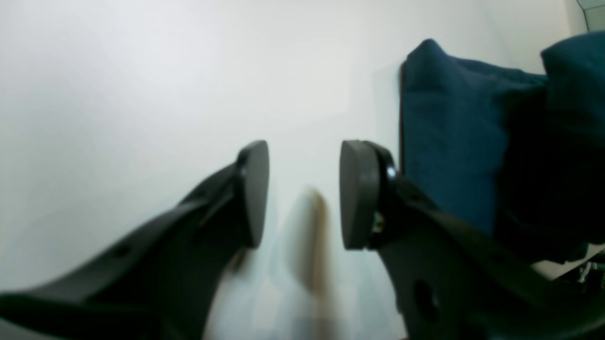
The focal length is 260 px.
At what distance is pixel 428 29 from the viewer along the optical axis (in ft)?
0.650

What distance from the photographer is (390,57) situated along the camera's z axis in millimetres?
179

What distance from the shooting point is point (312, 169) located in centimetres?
14.6

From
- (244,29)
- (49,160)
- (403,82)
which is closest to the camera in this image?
(49,160)

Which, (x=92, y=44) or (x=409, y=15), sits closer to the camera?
(x=92, y=44)

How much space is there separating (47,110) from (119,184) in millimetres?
36

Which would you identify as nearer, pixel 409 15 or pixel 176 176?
pixel 176 176

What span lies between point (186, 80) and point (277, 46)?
0.168 ft

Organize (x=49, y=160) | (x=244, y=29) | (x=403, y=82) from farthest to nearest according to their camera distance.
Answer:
(x=403, y=82), (x=244, y=29), (x=49, y=160)

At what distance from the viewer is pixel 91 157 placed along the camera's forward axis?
0.324 feet

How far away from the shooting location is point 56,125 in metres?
0.094

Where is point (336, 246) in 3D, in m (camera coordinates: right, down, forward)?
(0.017, 0.043, 0.151)

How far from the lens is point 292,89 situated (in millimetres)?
142

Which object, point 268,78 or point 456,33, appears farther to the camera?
point 456,33

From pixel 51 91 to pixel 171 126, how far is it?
0.136 ft

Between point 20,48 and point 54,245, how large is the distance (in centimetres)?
7.3

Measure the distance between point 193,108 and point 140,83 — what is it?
22mm

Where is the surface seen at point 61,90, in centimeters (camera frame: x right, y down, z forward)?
(-9.3, -3.1, 9.6)

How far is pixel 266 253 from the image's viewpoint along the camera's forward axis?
0.131 m

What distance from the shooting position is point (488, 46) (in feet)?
0.783

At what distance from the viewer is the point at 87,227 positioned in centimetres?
9.7

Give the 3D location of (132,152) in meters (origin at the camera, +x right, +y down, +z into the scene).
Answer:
(-0.072, -0.008, 0.105)

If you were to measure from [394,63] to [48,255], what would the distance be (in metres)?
0.209
